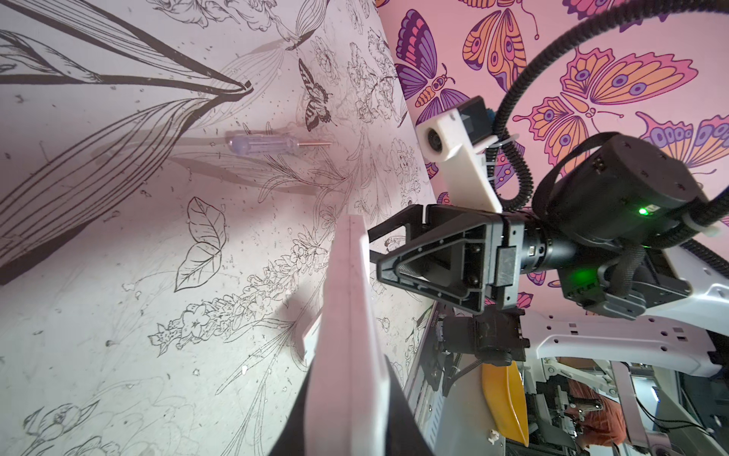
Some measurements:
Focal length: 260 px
* **the surface at column 366, row 152 depth (from camera):** 43cm.
* **the surface at column 469, row 141–the surface at column 303, row 247 distance:** 18cm.
* **measured depth of the surface at column 469, row 141:** 19cm.
* **range the surface at column 268, row 211 to the surface at column 614, row 256:** 30cm.
* **estimated depth of the surface at column 621, row 267:** 21cm.
